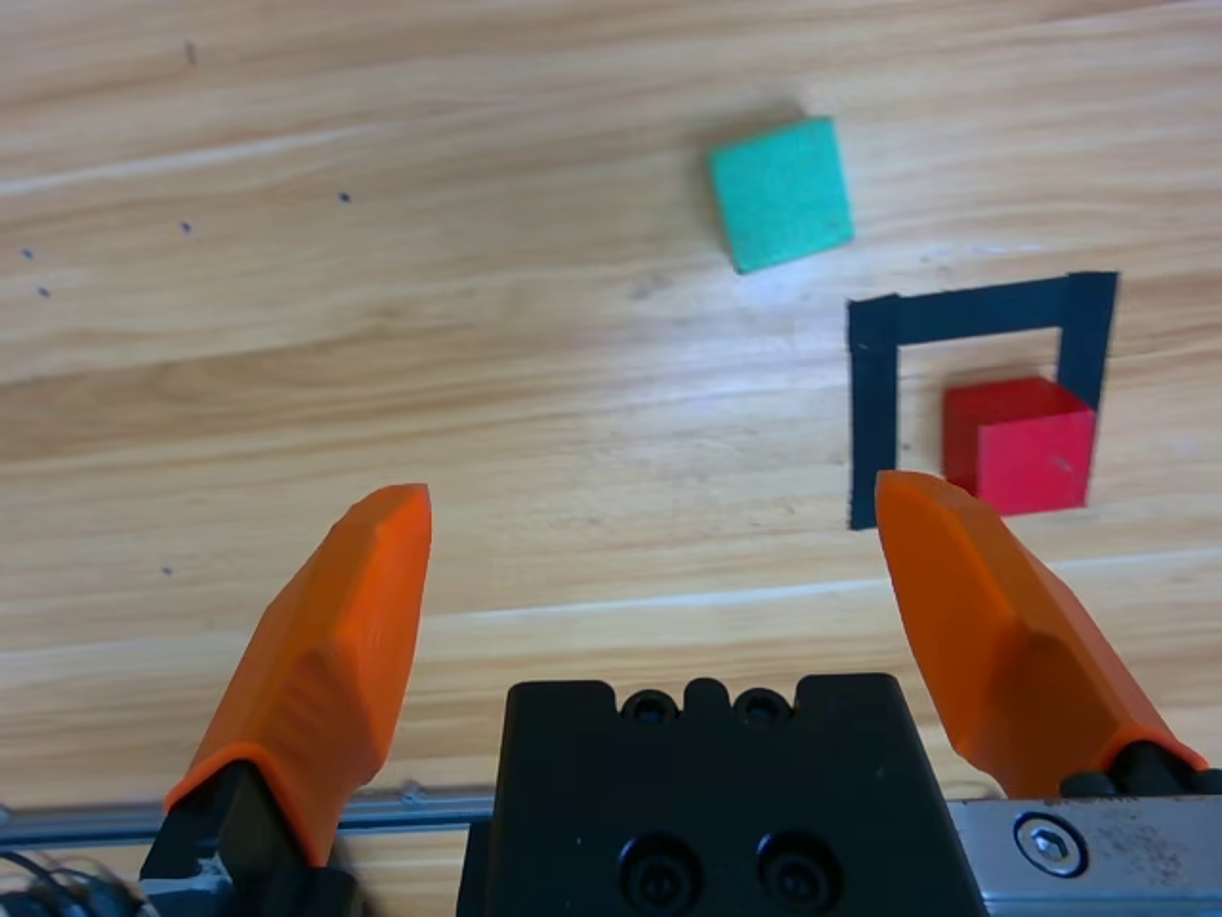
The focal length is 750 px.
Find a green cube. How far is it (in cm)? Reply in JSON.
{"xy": [778, 180], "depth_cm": 24.1}
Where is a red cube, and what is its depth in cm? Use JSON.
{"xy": [1016, 434], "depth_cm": 27.1}
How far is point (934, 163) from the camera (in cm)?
27.2
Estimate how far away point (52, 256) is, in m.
0.305
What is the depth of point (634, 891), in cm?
6.1
